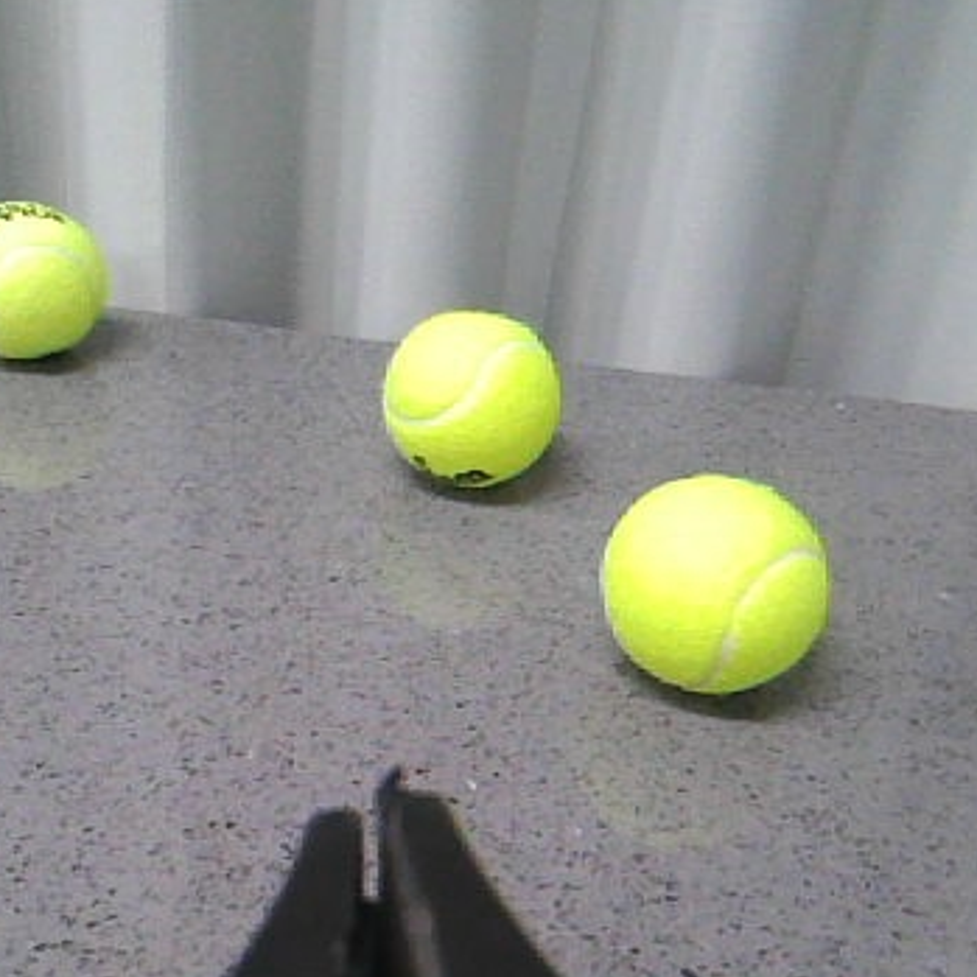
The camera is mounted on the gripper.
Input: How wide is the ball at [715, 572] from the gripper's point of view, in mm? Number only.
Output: 64
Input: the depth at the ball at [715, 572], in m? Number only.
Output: 0.396
